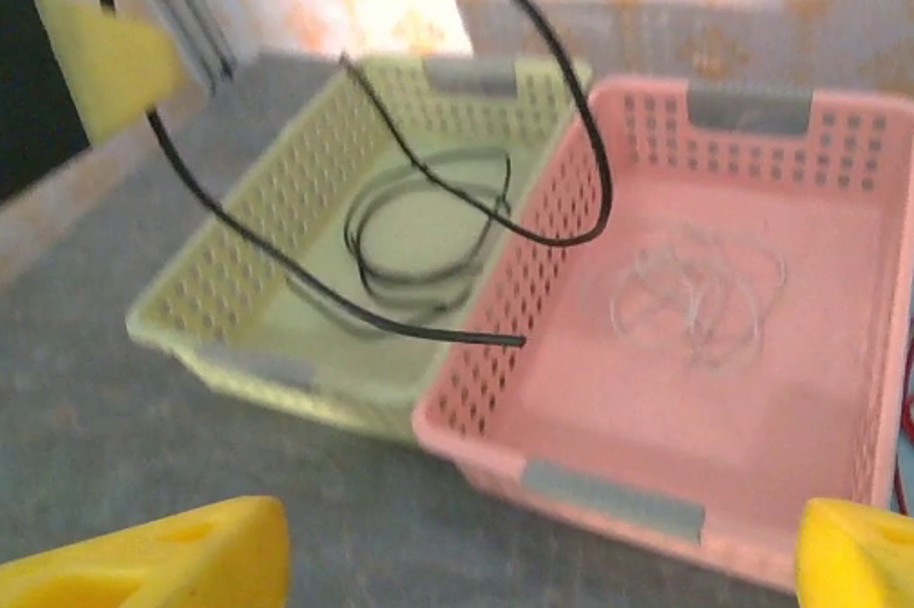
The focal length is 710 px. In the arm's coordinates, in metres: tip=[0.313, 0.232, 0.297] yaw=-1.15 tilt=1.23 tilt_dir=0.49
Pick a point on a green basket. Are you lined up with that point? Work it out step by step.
Green basket: at (221, 308)
Going straight down, the gripper lands: below the picture
Error right in the picture ~ -0.266 m
Error up in the picture ~ 0.271 m
Picture right, in the arm's axes = (cos(yaw), sin(yaw)) = (cos(-1.15), sin(-1.15)) = (0.408, -0.913)
Picture up, in the arm's axes = (-sin(yaw), cos(yaw)) = (0.913, 0.408)
Move = error right * picture right + error up * picture up = -0.266 * (0.408, -0.913) + 0.271 * (0.913, 0.408) = (0.139, 0.353) m
New position = tip + move = (0.313, 0.232) + (0.139, 0.353) = (0.452, 0.585) m
Distance to move = sqrt(0.139**2 + 0.353**2) = 0.379 m
Lined up (within 0.02 m)? 0.379 >= 0.02, so no
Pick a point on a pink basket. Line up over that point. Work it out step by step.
Pink basket: at (665, 453)
Going straight down, the gripper lands: below the picture
Error right in the picture ~ 0.016 m
Error up in the picture ~ 0.157 m
Picture right, in the arm's axes = (cos(yaw), sin(yaw)) = (cos(-1.15), sin(-1.15)) = (0.408, -0.913)
Picture up, in the arm's axes = (-sin(yaw), cos(yaw)) = (0.913, 0.408)
Move = error right * picture right + error up * picture up = 0.016 * (0.408, -0.913) + 0.157 * (0.913, 0.408) = (0.150, 0.049) m
New position = tip + move = (0.313, 0.232) + (0.150, 0.049) = (0.463, 0.281) m
Distance to move = sqrt(0.150**2 + 0.049**2) = 0.158 m
Already lined up (within 0.02 m)? 0.158 >= 0.02, so no
